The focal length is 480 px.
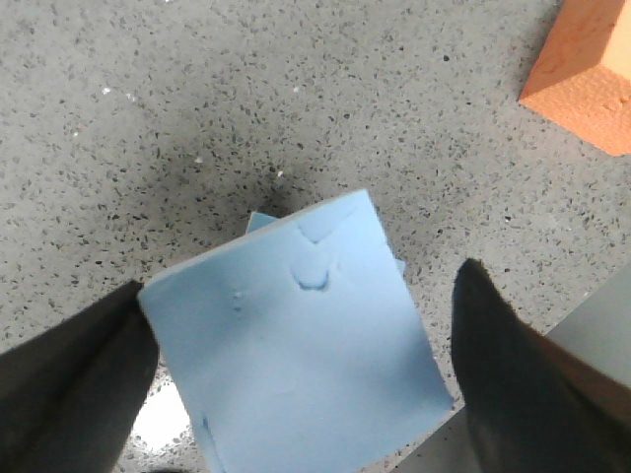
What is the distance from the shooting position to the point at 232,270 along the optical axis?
109 millimetres

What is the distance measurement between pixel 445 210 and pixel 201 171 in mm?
120

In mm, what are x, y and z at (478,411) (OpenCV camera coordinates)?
(33, 40, 98)

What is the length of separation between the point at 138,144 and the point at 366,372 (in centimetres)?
16.1

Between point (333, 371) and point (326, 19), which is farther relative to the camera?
point (326, 19)

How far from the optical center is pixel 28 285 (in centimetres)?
21.7

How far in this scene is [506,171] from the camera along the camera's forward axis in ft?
0.805

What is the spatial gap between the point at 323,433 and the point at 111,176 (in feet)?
0.528

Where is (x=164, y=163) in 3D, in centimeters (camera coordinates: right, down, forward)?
(-7.1, -2.4, 22.5)

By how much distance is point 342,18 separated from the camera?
9.36 inches

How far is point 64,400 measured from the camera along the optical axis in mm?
73

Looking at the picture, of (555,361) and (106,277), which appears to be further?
(106,277)

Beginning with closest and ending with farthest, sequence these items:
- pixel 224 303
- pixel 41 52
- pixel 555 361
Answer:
pixel 555 361 < pixel 224 303 < pixel 41 52

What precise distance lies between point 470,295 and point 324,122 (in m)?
0.147

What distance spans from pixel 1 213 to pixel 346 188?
156 millimetres

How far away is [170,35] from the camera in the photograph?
8.95 inches

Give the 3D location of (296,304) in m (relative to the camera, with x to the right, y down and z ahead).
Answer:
(-0.005, 0.021, 0.111)

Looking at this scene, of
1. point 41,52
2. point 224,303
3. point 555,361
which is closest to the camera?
point 555,361

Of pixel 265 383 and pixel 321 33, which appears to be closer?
pixel 265 383

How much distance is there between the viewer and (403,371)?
114 millimetres

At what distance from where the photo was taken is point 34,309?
217mm

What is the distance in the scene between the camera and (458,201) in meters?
0.242

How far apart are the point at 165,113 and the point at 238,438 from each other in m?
0.161
